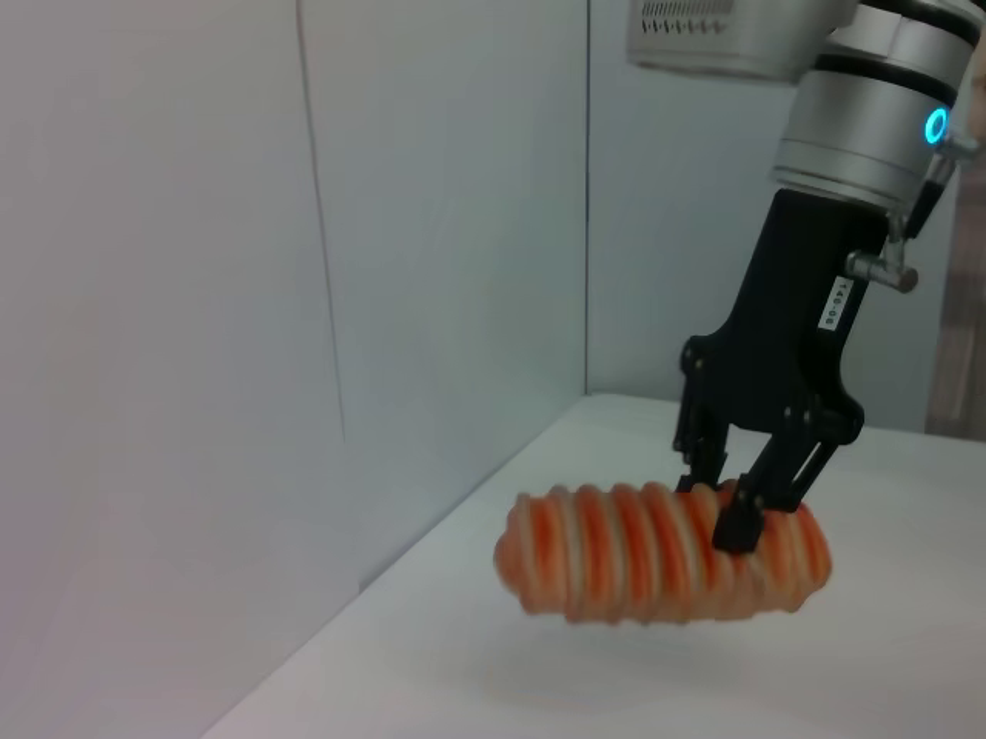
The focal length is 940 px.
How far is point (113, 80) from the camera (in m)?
0.42
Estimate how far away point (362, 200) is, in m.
0.59
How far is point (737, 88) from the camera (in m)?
0.84
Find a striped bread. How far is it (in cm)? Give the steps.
Location: (663, 551)
Edge pixels: (660, 483), (663, 622)
Size in the image = √((663 - 660)² + (622 - 483)²) = 139 px
True size ≈ 6.4 cm
Distance from the camera = focal length · true size / size in the image = 940 · 6.4 / 139 = 43.3 cm
